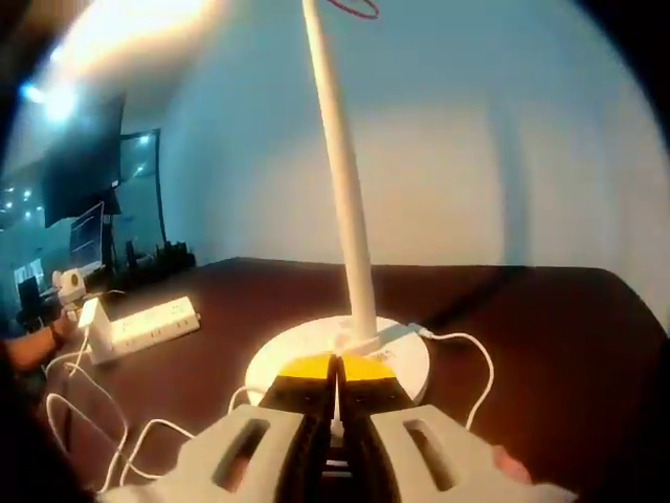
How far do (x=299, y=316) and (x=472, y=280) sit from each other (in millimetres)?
252

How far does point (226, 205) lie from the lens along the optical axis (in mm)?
860

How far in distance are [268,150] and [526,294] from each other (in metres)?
0.713

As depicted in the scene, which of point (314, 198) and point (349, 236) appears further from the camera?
point (314, 198)

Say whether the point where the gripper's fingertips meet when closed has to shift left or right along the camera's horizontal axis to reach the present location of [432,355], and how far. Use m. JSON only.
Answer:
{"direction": "right", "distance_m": 0.067}

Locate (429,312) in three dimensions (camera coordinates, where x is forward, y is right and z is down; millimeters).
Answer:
(226, 103, 65)

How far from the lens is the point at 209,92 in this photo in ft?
2.663

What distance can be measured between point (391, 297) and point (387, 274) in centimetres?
10.6

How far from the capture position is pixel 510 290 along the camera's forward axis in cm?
22.2

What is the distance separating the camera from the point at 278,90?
1.729 ft

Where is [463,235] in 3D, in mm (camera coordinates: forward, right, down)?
(348, 224, -33)

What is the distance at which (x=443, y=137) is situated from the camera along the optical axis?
322 mm

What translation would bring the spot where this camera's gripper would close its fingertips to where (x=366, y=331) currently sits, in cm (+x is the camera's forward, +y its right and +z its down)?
(3.2, 1.2, 0.3)

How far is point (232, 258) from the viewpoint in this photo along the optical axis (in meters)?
0.862

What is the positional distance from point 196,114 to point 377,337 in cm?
150.8

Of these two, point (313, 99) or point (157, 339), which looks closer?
point (157, 339)

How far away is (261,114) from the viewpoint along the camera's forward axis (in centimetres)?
59.9

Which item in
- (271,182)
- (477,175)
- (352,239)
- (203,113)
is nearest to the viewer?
(352,239)

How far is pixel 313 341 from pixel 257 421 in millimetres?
144

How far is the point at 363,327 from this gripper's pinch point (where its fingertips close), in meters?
0.033

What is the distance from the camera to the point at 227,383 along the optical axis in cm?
15.3

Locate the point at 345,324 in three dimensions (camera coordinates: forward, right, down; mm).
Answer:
(210, 9, 69)

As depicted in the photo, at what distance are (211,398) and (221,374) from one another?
33mm

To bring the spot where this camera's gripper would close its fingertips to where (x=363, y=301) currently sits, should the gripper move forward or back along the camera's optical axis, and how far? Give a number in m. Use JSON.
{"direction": "forward", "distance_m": 0.030}

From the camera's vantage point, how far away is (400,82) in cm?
33.0

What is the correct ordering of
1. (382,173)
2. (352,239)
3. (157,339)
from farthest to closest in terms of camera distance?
(382,173)
(157,339)
(352,239)

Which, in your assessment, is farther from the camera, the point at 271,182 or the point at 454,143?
the point at 271,182
